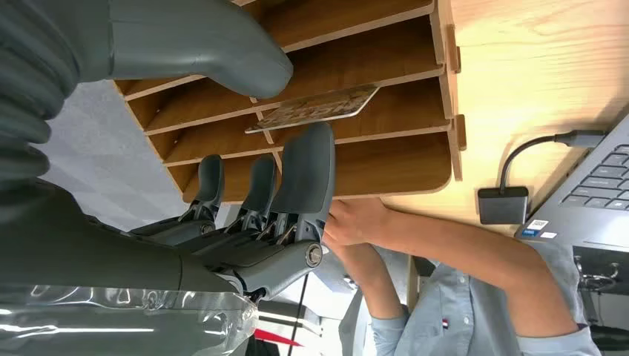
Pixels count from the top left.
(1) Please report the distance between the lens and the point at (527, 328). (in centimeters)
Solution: 36.9 centimeters
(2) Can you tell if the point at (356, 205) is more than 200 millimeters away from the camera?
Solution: yep
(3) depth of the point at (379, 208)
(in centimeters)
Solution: 36.8 centimeters
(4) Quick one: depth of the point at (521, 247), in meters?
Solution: 0.369 meters
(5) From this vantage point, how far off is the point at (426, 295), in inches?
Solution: 20.1 inches
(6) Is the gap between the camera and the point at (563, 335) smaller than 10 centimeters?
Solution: nope
